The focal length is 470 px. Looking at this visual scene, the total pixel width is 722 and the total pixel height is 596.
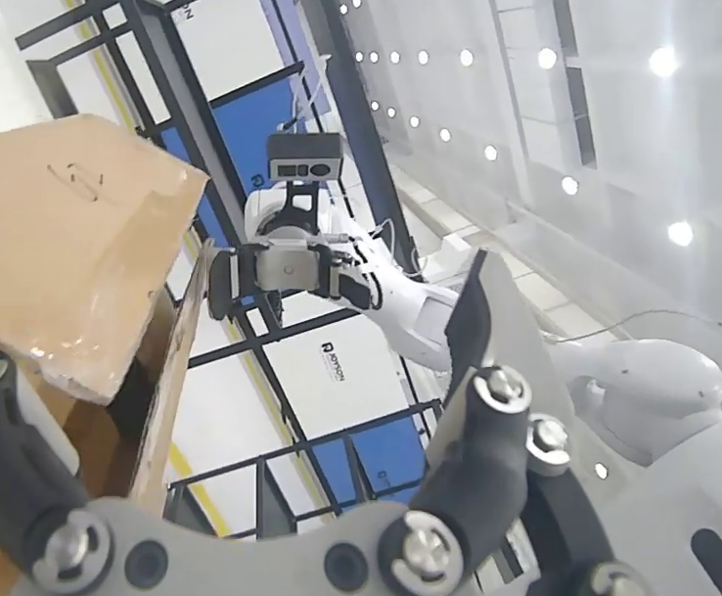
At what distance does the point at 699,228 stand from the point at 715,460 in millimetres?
5619

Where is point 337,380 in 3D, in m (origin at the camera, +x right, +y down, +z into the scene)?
(-0.201, 0.666, 3.995)

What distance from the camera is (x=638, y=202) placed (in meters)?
5.18

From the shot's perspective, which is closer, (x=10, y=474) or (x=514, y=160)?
(x=10, y=474)

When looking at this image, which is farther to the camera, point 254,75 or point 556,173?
point 556,173

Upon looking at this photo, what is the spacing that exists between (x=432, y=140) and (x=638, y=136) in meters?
2.37

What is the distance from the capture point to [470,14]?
17.788 ft

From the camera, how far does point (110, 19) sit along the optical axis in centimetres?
238.9

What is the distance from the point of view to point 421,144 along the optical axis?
258.27 inches

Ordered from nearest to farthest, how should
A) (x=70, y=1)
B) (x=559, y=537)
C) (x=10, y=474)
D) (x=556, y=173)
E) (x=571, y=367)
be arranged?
(x=10, y=474) → (x=559, y=537) → (x=571, y=367) → (x=70, y=1) → (x=556, y=173)

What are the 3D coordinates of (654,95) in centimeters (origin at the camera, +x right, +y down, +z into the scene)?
(272.6, -188.3, 470.7)

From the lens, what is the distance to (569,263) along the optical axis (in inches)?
226.69

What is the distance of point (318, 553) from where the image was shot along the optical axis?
6.1 centimetres

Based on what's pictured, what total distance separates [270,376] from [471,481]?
389.1 cm

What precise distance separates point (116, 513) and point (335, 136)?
1.242 ft

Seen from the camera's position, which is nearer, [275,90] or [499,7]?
[275,90]

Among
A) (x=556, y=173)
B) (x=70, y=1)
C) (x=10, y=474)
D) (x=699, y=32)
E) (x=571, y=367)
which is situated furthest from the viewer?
(x=556, y=173)

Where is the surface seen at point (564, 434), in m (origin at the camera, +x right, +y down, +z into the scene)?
(0.034, 0.022, 0.091)

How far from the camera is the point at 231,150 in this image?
9.624 feet

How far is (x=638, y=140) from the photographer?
4982mm

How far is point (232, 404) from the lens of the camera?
2.92m

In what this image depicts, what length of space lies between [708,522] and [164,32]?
122.8cm

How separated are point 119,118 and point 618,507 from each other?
2.93 m
